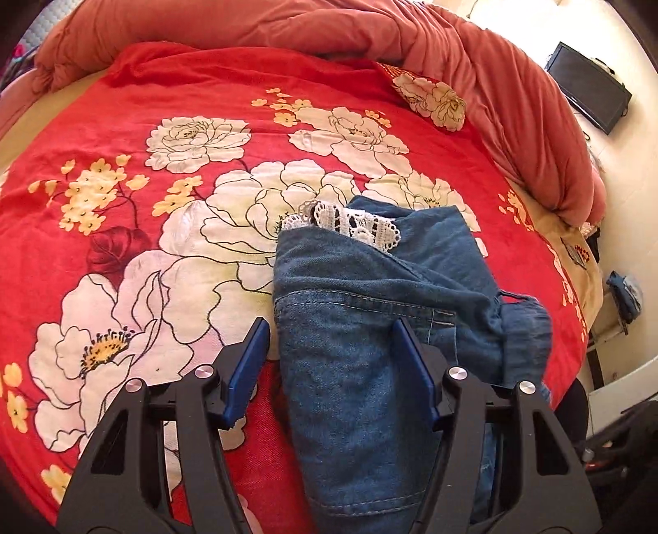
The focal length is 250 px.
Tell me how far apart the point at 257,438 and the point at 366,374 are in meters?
0.06

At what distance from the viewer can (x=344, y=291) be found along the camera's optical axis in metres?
0.11

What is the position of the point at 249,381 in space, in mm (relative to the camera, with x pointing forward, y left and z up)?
(84, 30, -45)

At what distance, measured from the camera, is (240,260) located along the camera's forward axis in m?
0.15

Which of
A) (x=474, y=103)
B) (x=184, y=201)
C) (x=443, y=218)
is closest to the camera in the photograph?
(x=184, y=201)

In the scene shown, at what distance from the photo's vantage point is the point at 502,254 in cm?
25.1

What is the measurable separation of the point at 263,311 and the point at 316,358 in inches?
2.03

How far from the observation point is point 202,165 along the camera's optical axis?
0.613 feet

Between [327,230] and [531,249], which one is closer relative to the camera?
[327,230]

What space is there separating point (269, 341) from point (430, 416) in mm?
82

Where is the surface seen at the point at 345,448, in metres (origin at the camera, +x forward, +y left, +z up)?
(0.076, -0.006, -0.070)

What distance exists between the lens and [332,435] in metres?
0.08

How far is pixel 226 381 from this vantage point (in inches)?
2.81

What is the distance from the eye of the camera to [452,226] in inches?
7.60

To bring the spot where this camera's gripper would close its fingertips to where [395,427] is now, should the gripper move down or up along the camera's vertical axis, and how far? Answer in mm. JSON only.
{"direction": "down", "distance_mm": 31}

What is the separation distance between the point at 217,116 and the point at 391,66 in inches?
15.05

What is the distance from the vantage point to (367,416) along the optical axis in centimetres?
8.5

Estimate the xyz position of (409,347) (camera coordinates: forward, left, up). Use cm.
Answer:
(9.1, -3.2, -3.3)

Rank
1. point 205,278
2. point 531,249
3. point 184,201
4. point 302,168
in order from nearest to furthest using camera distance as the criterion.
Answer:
point 205,278, point 184,201, point 302,168, point 531,249

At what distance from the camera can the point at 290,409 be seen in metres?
0.09

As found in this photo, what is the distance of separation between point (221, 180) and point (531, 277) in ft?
1.17

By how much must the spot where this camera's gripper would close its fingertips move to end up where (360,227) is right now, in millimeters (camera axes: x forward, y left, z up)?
(13, -18, 55)

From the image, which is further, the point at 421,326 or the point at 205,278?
the point at 205,278

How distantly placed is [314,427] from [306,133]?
27.4cm

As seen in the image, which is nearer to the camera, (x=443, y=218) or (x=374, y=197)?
(x=443, y=218)

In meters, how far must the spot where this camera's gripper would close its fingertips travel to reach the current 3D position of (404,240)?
0.08

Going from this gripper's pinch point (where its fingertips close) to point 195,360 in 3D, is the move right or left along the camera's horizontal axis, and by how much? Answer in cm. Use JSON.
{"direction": "left", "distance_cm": 6.4}
